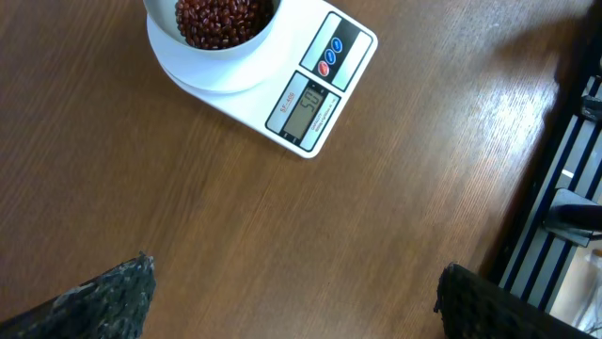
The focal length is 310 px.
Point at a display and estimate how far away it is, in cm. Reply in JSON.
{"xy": [310, 102], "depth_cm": 31.8}
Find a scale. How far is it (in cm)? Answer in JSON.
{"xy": [283, 88], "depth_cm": 31.4}
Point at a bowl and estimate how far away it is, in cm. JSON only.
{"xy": [243, 51], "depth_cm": 26.7}
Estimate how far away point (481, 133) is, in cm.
33.9
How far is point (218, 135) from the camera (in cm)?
33.3
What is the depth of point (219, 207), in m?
0.329
